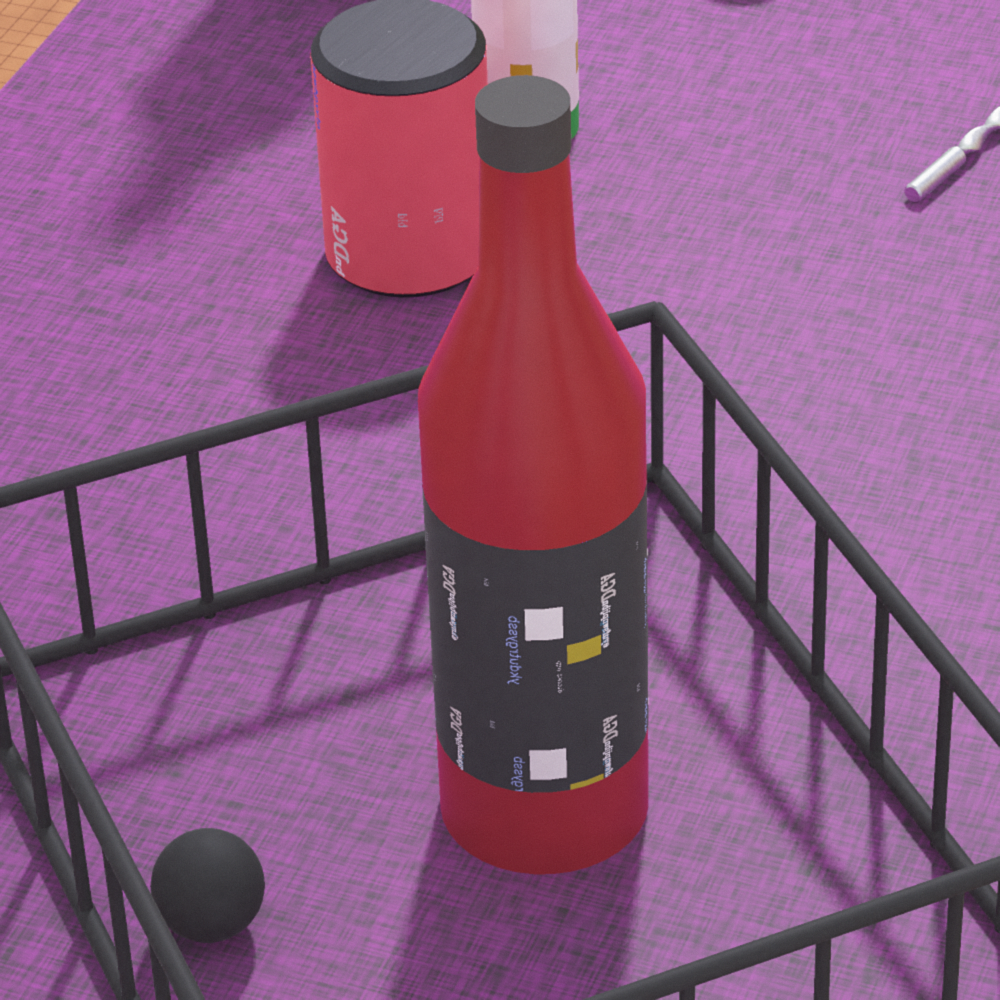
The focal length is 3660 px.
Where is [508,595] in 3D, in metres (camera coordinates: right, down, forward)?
(0.003, 0.032, 1.222)

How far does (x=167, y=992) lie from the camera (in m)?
1.187

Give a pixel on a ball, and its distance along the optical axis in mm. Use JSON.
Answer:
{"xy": [208, 885], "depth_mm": 1255}

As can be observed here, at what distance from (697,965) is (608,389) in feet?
0.621

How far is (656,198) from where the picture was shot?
1632 mm

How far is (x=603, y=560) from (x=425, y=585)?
21.8 cm

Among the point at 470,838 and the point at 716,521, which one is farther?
the point at 716,521

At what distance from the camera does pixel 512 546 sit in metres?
1.208

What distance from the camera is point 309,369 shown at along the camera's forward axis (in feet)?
5.054

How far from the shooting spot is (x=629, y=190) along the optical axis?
1638 mm

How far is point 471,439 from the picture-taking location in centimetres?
118.9

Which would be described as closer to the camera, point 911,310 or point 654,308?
point 654,308

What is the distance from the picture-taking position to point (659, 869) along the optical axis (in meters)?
1.302

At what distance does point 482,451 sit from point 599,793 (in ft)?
0.521

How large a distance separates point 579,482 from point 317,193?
48.1 cm

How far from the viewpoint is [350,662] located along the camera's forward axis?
139.4 cm

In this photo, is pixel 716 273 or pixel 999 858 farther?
pixel 716 273

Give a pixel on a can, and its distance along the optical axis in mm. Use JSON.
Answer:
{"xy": [399, 145], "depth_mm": 1525}

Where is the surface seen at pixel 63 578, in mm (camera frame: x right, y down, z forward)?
(-172, 31, 1438)
